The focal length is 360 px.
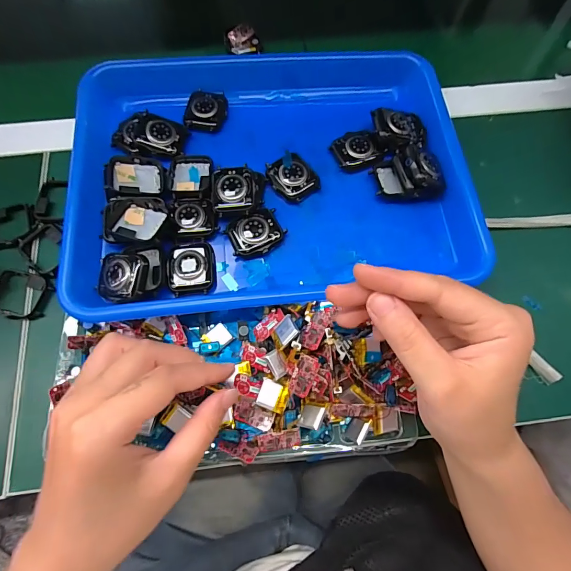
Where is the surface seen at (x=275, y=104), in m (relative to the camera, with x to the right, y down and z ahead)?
(-0.010, -0.179, 0.361)

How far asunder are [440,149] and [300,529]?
0.382m

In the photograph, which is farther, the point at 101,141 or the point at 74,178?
the point at 101,141

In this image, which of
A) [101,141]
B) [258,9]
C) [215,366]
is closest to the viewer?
[215,366]

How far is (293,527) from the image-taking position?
0.359m

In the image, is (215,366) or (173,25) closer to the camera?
(215,366)

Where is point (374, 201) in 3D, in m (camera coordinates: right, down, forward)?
(0.076, -0.072, 0.312)

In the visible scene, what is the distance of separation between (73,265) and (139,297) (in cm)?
5.6

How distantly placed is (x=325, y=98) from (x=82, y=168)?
23.5cm

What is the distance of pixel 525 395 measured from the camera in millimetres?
287

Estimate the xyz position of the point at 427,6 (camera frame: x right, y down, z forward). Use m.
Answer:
(0.668, -1.308, 1.711)

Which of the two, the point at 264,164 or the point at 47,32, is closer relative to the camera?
the point at 264,164

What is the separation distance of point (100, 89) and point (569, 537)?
1.649 ft

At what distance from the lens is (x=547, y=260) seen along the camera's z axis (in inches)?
12.99

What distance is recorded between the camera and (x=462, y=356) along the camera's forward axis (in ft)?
0.601

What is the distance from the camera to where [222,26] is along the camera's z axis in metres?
1.083

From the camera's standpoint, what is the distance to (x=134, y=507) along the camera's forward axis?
0.174m

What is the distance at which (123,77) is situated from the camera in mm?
339

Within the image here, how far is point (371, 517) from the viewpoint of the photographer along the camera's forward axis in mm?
337

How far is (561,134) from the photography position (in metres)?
0.367

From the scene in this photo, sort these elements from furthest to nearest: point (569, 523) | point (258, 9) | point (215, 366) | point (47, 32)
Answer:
point (47, 32), point (258, 9), point (569, 523), point (215, 366)

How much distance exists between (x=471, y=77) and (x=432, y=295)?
71.17 inches

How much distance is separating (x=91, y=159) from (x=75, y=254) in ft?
0.290
